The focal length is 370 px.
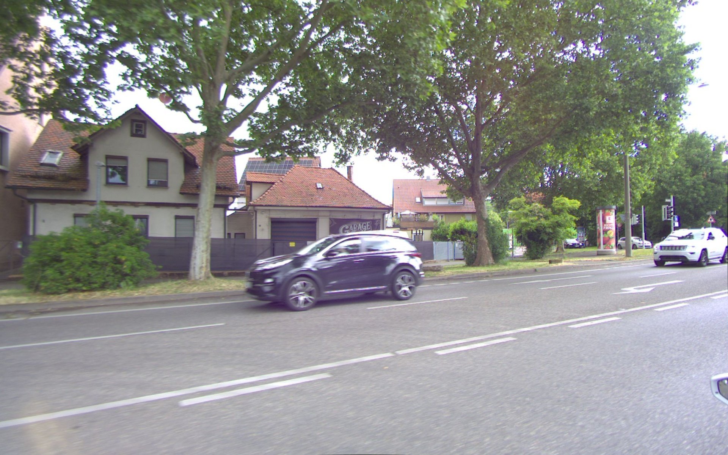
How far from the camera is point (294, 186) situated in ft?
88.8

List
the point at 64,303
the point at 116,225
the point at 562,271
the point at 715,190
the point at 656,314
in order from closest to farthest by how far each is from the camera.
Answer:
the point at 656,314 < the point at 64,303 < the point at 116,225 < the point at 562,271 < the point at 715,190

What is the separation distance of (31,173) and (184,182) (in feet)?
19.1

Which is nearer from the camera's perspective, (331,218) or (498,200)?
(331,218)

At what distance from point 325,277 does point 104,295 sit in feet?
19.3

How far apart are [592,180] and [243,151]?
33038mm

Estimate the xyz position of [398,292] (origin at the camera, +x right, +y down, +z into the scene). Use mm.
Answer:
(858, 1619, 10121)

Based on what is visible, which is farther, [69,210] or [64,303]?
[69,210]

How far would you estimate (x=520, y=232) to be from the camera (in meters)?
30.3

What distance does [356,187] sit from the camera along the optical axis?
28.9 meters

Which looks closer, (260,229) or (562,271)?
(562,271)

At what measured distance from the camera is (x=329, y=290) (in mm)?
8125

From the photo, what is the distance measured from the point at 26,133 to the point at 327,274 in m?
20.3

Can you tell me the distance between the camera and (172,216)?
18.0 m

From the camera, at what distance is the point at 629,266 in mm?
16702

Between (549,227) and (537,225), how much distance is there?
2.75 feet

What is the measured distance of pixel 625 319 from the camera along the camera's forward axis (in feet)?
21.3

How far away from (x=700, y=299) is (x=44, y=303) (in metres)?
15.1

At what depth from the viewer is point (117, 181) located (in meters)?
17.0

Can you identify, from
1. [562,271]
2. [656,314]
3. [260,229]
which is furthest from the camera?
[260,229]

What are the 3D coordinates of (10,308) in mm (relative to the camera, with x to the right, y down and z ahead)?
(-8124, 1707, 8522)

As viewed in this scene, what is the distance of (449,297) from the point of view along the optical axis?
8882 millimetres

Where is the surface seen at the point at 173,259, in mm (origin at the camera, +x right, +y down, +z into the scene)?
(-8608, 1234, 16651)
